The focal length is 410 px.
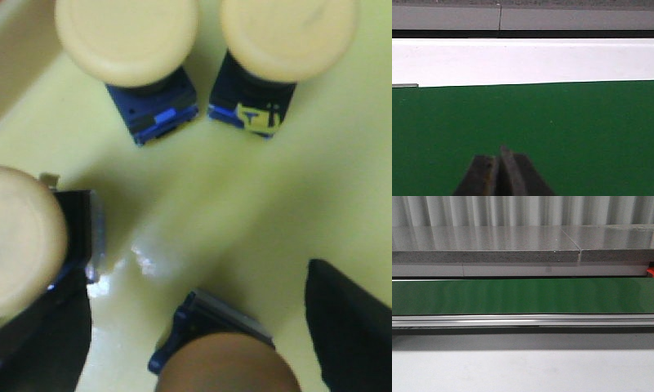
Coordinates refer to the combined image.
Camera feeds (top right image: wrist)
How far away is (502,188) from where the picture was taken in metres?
0.112

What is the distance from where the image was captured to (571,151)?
1.214 ft

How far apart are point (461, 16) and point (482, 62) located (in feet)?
0.254

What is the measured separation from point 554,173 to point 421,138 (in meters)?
0.121

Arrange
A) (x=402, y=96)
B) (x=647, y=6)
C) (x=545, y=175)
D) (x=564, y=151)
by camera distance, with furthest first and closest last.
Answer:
1. (x=647, y=6)
2. (x=402, y=96)
3. (x=564, y=151)
4. (x=545, y=175)

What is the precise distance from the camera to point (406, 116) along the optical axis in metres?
0.380

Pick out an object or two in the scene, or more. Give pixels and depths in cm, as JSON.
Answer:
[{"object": "green conveyor belt", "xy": [563, 130], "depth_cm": 38.8}]

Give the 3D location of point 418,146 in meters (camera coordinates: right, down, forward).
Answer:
(-0.092, 0.042, 0.355)

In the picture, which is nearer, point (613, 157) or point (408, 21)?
point (613, 157)

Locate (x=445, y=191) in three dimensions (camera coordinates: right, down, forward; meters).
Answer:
(-0.061, 0.074, 0.325)

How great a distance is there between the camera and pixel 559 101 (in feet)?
1.370

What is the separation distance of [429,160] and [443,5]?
0.284 m

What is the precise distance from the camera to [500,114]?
395mm

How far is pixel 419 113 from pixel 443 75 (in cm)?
15.5

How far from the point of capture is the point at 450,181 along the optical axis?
0.332m

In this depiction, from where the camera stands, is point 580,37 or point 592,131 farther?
point 580,37

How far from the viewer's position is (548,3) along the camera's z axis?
22.63 inches

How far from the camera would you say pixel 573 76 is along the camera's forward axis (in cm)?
55.7
